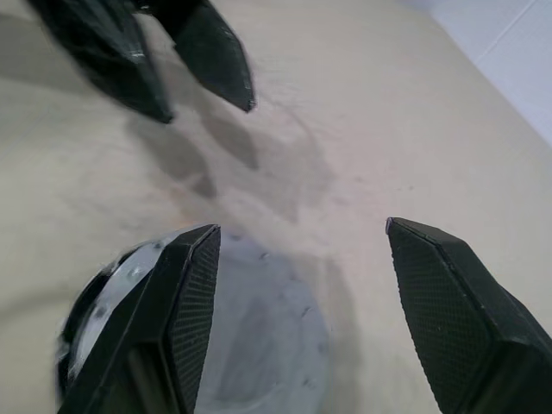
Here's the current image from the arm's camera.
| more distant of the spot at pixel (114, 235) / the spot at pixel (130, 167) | The spot at pixel (130, 167) |
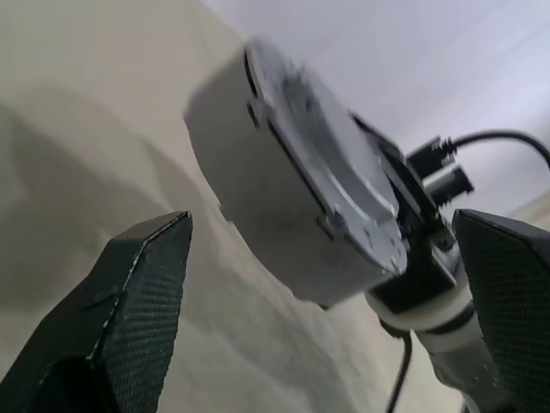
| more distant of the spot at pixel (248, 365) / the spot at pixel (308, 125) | The spot at pixel (248, 365) |
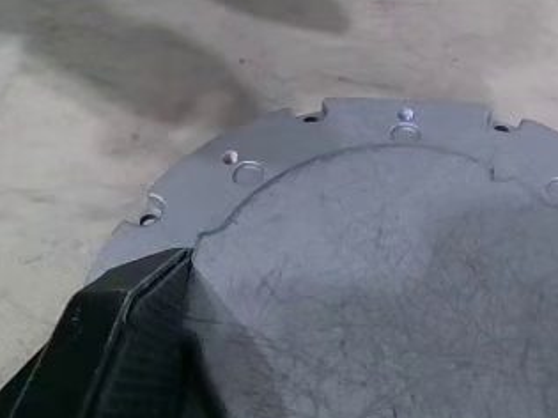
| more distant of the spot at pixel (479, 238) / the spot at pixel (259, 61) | The spot at pixel (259, 61) |
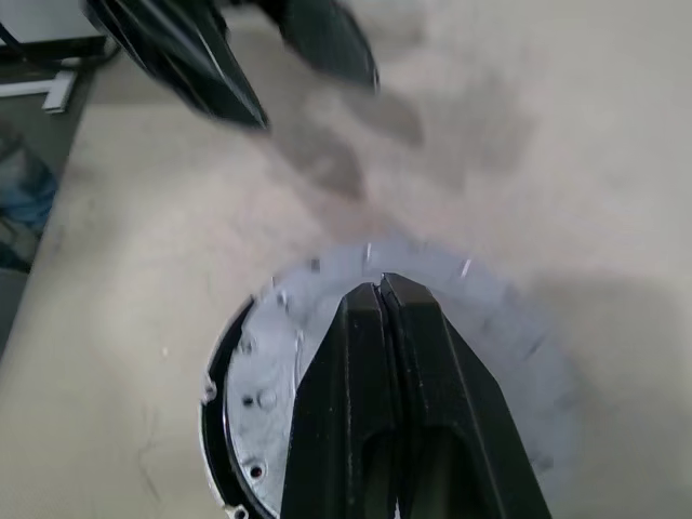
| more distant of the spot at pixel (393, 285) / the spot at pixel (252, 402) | The spot at pixel (252, 402) |
